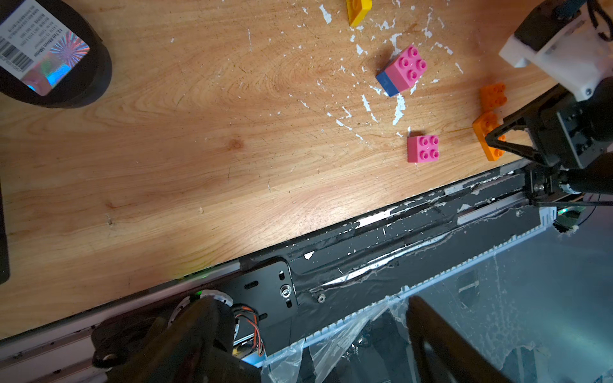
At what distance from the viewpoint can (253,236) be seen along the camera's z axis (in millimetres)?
246

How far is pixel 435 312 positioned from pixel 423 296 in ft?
0.933

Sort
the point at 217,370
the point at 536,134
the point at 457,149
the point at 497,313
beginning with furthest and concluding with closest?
the point at 497,313 > the point at 457,149 > the point at 536,134 > the point at 217,370

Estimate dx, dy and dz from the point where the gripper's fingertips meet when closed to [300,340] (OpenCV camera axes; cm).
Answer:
(-1.2, 13.3, 17.6)

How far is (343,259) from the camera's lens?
0.917 feet

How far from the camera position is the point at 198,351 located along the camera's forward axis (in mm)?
86

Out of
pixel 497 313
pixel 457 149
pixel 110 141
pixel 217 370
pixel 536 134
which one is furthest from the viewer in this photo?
pixel 497 313

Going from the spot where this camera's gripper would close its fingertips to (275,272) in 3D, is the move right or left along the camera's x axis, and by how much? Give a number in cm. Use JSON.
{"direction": "left", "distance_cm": 4.0}

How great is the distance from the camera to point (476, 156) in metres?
0.319

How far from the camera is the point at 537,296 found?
1.250ft

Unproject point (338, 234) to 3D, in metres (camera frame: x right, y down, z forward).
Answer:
(0.038, 0.059, 0.276)

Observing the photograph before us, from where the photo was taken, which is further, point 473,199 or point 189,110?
point 473,199

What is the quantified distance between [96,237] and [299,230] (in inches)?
7.97

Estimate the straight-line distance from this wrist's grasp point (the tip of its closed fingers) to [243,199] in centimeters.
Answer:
16.6

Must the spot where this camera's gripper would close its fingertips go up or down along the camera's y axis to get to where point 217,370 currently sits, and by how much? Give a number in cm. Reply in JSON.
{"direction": "down", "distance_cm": 8.0}

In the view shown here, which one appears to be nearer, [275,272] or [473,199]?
[275,272]

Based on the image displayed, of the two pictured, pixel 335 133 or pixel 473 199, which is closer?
pixel 335 133

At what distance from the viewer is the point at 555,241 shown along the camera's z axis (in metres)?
0.383

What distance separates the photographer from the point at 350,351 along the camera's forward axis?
0.949 ft

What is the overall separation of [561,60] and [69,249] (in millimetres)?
502

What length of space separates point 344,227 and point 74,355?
30.9 cm

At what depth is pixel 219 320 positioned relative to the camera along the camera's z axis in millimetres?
234

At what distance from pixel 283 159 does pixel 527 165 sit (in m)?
0.403

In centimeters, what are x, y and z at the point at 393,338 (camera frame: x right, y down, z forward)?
(12.1, 20.5, 30.8)

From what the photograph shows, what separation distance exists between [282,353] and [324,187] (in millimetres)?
200

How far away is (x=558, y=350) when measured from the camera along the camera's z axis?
16.04 inches

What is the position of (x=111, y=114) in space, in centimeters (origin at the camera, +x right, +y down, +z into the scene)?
(-18.8, -6.3, 20.3)
